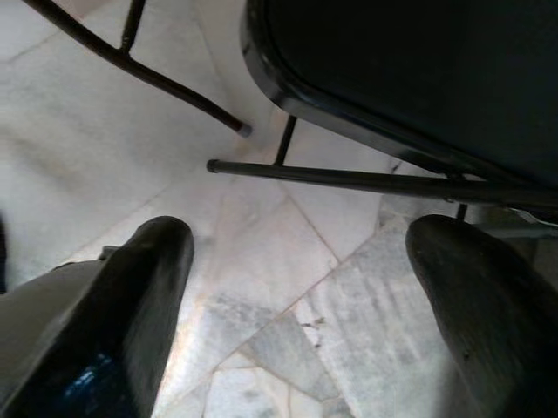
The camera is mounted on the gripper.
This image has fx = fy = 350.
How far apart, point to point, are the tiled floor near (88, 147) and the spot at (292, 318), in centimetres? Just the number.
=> 47.0
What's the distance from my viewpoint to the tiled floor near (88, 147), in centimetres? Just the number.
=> 59.4
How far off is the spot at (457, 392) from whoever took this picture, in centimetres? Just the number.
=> 70.5
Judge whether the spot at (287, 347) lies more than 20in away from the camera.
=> Yes
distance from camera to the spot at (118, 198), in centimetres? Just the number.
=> 60.2
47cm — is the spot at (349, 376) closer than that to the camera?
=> No
